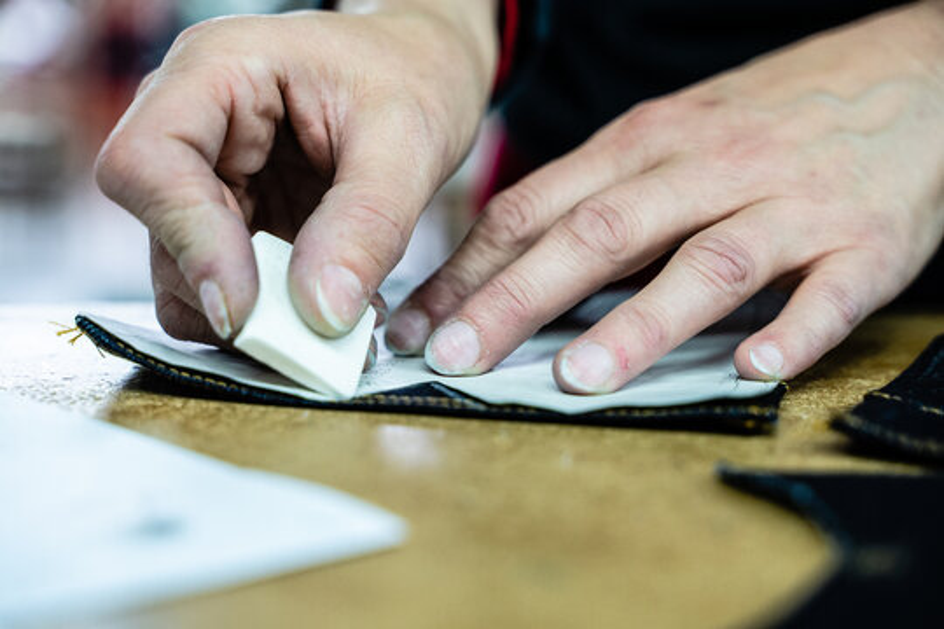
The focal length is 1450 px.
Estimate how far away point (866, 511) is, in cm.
25.8
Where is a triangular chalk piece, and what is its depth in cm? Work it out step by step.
Pixel: (296, 334)
Opposite edges: (252, 238), (350, 397)
Span in pixels = √((350 - 252)² + (397 - 238)²) = 187 px
Actual span ≈ 4.5 cm
Distance from the camera = focal length · actual span / span in pixels = 1450 · 4.5 / 187 = 34.9 cm
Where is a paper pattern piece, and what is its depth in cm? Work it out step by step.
Pixel: (492, 387)
Opposite edges: (83, 313), (775, 387)
Span in pixels = √((775 - 83)² + (387 - 313)²) = 696 px
Actual span ≈ 18.4 cm
Distance from the camera = focal length · actual span / span in pixels = 1450 · 18.4 / 696 = 38.3 cm
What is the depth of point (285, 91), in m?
0.419
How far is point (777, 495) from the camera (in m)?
0.275
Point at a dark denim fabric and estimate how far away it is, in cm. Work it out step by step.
Pixel: (453, 400)
Opposite edges: (76, 322), (773, 421)
Span in pixels = √((773 - 76)² + (421 - 322)²) = 704 px
Actual span ≈ 16.2 cm
Distance from the camera = focal length · actual span / span in pixels = 1450 · 16.2 / 704 = 33.4 cm
